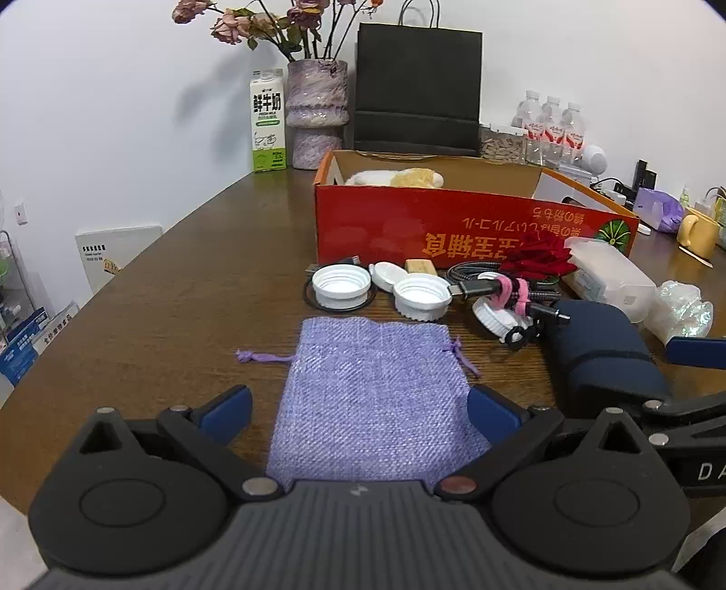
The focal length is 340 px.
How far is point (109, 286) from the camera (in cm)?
26.3
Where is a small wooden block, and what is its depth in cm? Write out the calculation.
Location: (420, 267)
Edge pixels: (405, 264), (435, 267)
Apparent size = √((435 - 405)² + (267 - 264)²) = 30 px
Real size ≈ 2.4 cm
Depth = focal length · real size / apparent size = 340 · 2.4 / 30 = 27.2 cm
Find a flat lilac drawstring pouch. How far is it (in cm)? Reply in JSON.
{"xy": [377, 400], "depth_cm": 16.2}
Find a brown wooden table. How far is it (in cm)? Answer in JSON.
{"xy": [159, 291], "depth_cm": 25.4}
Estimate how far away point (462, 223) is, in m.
0.26
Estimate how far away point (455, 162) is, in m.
0.44
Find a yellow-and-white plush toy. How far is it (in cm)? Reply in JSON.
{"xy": [399, 178], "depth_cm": 35.4}
